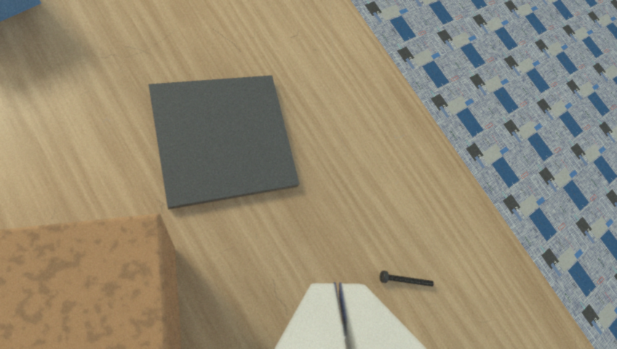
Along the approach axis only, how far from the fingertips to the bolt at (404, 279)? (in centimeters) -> About 6.1 cm.
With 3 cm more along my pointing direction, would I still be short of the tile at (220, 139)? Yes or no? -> yes
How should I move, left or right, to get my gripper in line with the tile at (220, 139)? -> From what I can see, left.
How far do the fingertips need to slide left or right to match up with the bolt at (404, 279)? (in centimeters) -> Roughly 3.7 cm to the right.
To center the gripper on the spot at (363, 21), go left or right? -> Right, that's it.
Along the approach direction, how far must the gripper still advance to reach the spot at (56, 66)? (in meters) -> Around 0.079 m forward.
